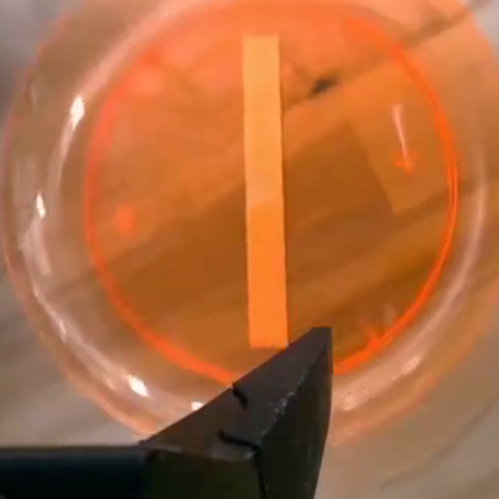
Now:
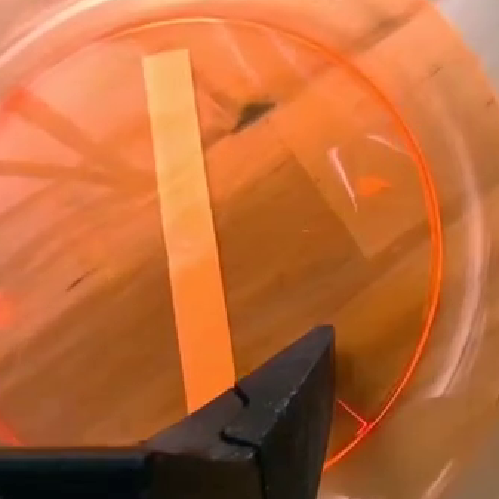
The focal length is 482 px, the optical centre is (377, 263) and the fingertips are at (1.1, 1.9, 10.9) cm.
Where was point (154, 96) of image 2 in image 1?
[250, 65]
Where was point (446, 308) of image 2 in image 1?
[450, 261]
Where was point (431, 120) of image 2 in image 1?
[460, 111]
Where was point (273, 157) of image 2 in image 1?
[333, 124]
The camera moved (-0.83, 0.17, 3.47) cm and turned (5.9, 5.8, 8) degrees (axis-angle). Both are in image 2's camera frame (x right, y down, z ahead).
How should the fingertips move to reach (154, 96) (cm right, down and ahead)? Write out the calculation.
Match in image 1: (250, 65)
Lens distortion: small
Without the rotation = (250, 65) rotated by (-5.9, -5.8, -8) degrees = (178, 138)
Disparity in y = 138 - 96 = 42 px
Pixels from centre = 138 - 263 = -125 px
Depth = (focal length * move down - pixels from centre * move ahead) / disparity = (482 * 0.17 - (-125) * 3.47) / 42 = (81.94 - (-433.75)) / 42 = 515.69 / 42 = 12.3 cm
Right of the camera = (x - centre x) * depth / focal length = (154 - 377) * 12.3 / 482 = -5.7 cm
Down from the camera = (y - centre y) * depth / focal length = (96 - 263) * 12.3 / 482 = -4.3 cm
From the fingertips = (right, down, depth) - fingertips = (-5.7, -4.3, 12.3) - (1.1, 1.9, 10.9) = (-6.8, -6.2, 1.4) cm
Between the fingers? no
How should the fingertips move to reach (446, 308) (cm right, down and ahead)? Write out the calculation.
Match in image 1: (450, 261)
Lens distortion: small
Without the rotation = (450, 261) rotated by (-5.9, -5.8, -8) degrees = (403, 304)
Disparity in x = 403 - 446 = -43 px
Pixels from centre = 403 - 377 = 26 px
Depth = (focal length * move right - pixels from centre * move ahead) / disparity = (482 * (-0.83) - 26 * 3.47) / (-43) = (-400.06 - 90.22) / (-43) = -490.28 / (-43) = 11.4 cm
Right of the camera = (x - centre x) * depth / focal length = (446 - 377) * 11.4 / 482 = 1.6 cm
Down from the camera = (y - centre y) * depth / focal length = (308 - 263) * 11.4 / 482 = 1.1 cm
From the fingertips = (right, down, depth) - fingertips = (1.6, 1.1, 11.4) - (1.1, 1.9, 10.9) = (0.5, -0.8, 0.5) cm
Between the fingers? maybe
